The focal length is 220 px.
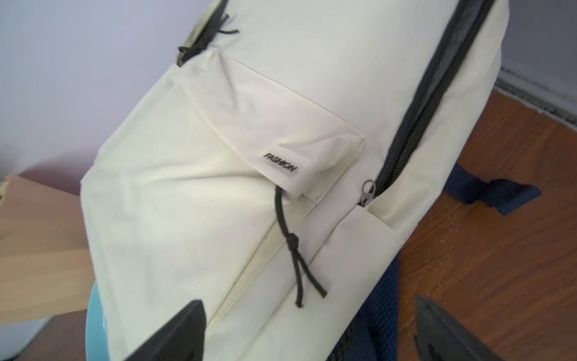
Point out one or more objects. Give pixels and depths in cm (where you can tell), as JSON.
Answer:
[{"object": "knotted black cord", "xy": [294, 250]}, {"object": "metal slider", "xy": [368, 191], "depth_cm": 15.5}, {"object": "dark zipper track", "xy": [419, 115]}]

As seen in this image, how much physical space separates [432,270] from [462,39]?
17.3 centimetres

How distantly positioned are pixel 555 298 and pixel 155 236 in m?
0.317

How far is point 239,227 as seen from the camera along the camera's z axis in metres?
0.166

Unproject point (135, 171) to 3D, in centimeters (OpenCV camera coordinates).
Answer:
(-16.2, -0.9, 24.2)

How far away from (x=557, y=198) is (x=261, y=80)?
0.860 feet

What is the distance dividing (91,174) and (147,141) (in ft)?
0.342

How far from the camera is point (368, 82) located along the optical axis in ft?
0.555

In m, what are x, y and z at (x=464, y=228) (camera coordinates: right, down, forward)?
(0.161, 0.041, 0.200)

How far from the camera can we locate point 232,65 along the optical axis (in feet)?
0.780

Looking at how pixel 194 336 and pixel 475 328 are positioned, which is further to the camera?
pixel 475 328

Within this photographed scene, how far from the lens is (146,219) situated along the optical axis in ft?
0.687

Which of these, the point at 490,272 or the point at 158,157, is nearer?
the point at 490,272

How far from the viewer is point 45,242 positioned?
13.44 inches

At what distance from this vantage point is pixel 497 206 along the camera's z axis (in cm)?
17.5

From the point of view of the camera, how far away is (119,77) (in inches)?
13.90

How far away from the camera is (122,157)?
27.0 cm

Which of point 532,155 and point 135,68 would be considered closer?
point 532,155
